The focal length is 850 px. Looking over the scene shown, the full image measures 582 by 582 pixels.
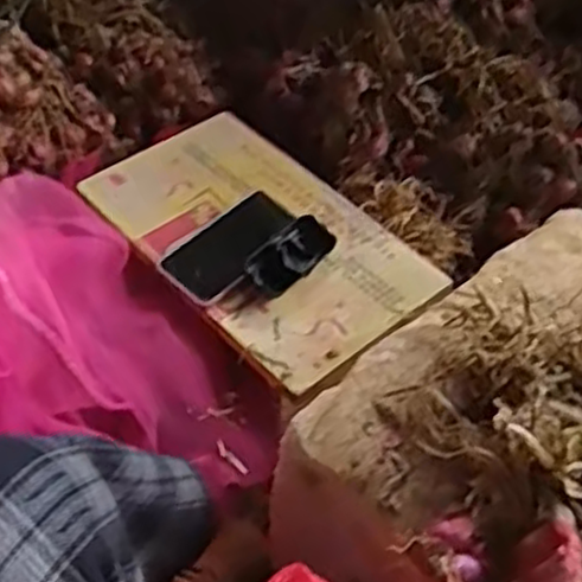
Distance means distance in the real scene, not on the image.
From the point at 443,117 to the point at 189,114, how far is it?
34.2 centimetres

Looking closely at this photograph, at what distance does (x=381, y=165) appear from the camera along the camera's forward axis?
1129 millimetres

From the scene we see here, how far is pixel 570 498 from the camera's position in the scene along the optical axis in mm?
551

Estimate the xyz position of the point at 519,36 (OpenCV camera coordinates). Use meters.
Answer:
(0.329, -0.366, 1.255)

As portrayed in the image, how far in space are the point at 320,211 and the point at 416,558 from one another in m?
0.52

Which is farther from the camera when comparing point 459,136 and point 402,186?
point 459,136

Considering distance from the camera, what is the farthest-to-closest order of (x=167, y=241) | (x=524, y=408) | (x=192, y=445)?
1. (x=167, y=241)
2. (x=192, y=445)
3. (x=524, y=408)

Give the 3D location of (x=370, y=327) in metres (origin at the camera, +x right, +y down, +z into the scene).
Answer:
(0.082, 0.038, 0.882)

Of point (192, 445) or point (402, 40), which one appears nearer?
point (192, 445)

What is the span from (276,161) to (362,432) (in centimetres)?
48.2

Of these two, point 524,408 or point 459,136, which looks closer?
point 524,408

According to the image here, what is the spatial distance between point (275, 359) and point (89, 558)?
0.45 metres

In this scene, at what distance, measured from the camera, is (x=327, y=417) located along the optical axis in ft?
2.19

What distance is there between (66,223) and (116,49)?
1.280ft

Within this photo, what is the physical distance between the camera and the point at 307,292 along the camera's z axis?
90.5 cm

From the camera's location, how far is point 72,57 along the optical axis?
1.18 metres

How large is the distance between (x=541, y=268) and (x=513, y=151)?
0.34 m

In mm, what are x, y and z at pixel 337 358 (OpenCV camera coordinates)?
(46, 67, 846)

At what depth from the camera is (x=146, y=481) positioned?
558mm

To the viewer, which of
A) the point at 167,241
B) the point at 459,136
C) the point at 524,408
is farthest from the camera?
the point at 459,136

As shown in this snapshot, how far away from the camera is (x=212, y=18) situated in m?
1.38

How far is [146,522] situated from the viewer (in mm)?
586

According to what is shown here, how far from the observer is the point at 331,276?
0.93 meters
